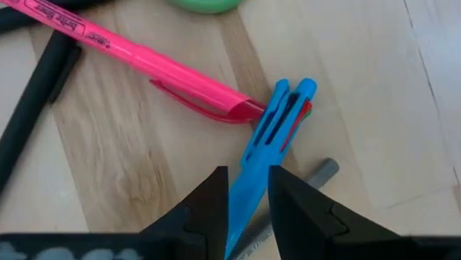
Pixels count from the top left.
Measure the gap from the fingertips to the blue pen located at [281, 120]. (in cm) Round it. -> Roughly 3 centimetres
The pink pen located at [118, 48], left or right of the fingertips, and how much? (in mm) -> Left: 57 millimetres
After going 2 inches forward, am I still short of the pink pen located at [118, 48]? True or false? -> False
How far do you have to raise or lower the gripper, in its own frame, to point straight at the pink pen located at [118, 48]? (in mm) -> Up: 46 millimetres
